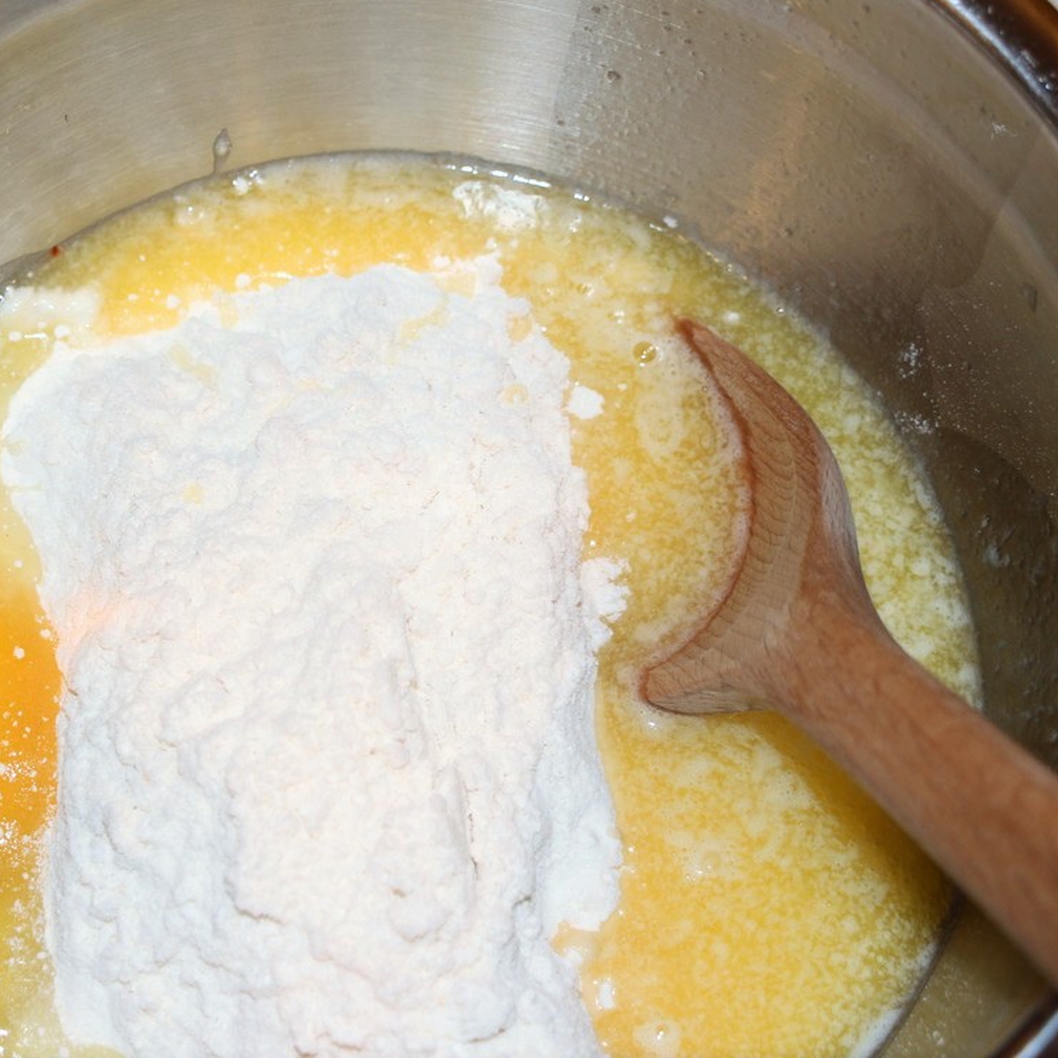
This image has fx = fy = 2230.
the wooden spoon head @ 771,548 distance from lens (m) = 0.33
